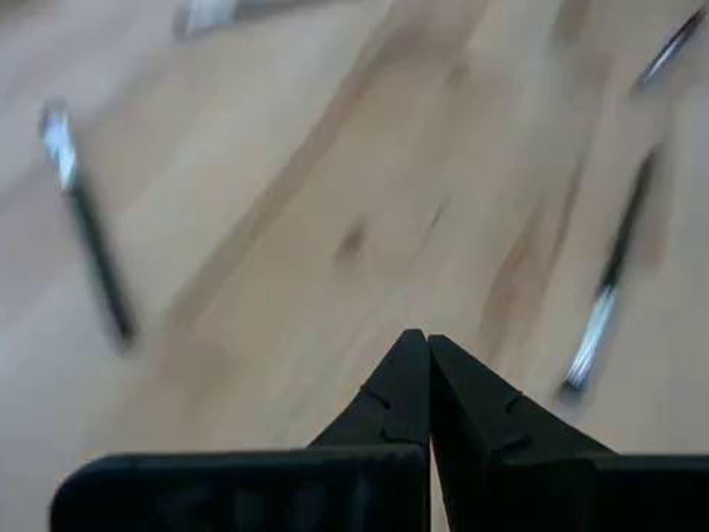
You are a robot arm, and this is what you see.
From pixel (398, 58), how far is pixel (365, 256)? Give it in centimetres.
14.4 centimetres
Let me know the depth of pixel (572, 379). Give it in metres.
0.172 metres
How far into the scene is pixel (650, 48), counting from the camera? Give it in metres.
0.302 metres
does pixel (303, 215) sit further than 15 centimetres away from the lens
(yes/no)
Yes
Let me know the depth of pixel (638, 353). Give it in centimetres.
17.9 centimetres
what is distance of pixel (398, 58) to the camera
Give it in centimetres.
28.0 centimetres
